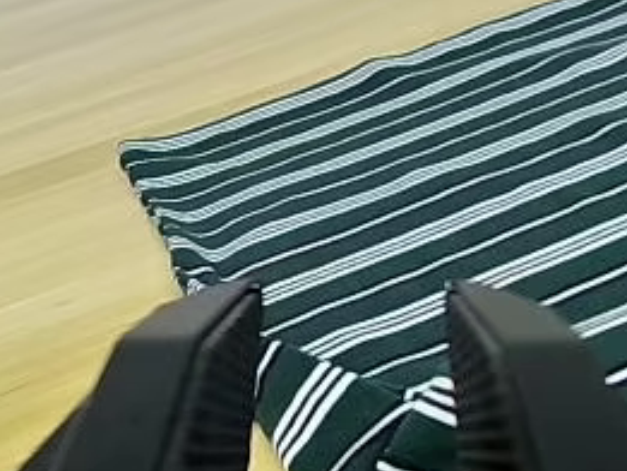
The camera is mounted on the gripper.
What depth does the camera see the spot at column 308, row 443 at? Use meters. It's about 0.18 m away.
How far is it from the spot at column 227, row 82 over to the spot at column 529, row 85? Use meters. Somewhere around 0.16 m.
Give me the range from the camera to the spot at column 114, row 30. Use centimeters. The camera is 50 cm from the spot at column 114, row 30.
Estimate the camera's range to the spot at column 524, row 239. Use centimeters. 23 cm from the camera.
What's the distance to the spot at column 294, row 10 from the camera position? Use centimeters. That's 45 cm.
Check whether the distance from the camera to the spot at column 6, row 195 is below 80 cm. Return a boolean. true
